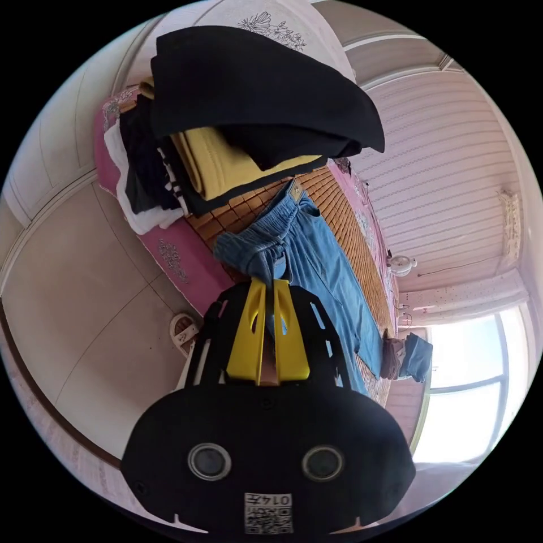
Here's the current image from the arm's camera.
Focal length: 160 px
closest to cam between point [210, 232] and point [152, 164]?
=> Point [152, 164]
Which is further off, point [303, 320] or point [191, 259]?
=> Point [191, 259]
What distance separates point [213, 388] from the camera? No need to be exact.
=> 5 cm
Distance of point [173, 397] from the lens? No need to be exact.
=> 4 cm
What's the range from the camera to point [138, 223]? No need to be exact.
=> 19 cm
Taking depth into account, what's the distance between point [213, 388] and point [210, 232]? No need to be exact.
=> 25 cm
